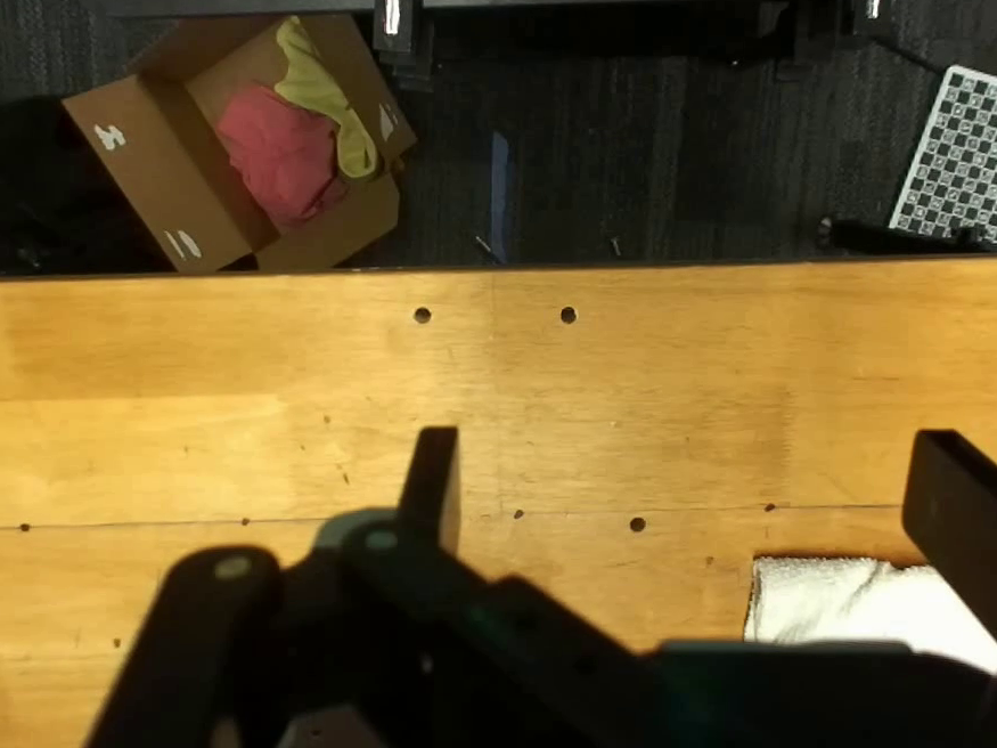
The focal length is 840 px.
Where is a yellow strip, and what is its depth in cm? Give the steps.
Position in the image: (320, 88)
Edges: (274, 35), (361, 178)
Size in the image = √((361 - 274)² + (178 - 35)²) = 167 px
Real size ≈ 21.4 cm
Depth = focal length × real size / size in the image = 840 × 21.4 / 167 = 107.6 cm
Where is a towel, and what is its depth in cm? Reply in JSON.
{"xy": [822, 594], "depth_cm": 48.8}
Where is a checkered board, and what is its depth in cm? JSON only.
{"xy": [981, 160], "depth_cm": 126.9}
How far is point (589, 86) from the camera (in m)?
1.243
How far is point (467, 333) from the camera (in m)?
0.462
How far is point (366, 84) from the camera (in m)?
1.132
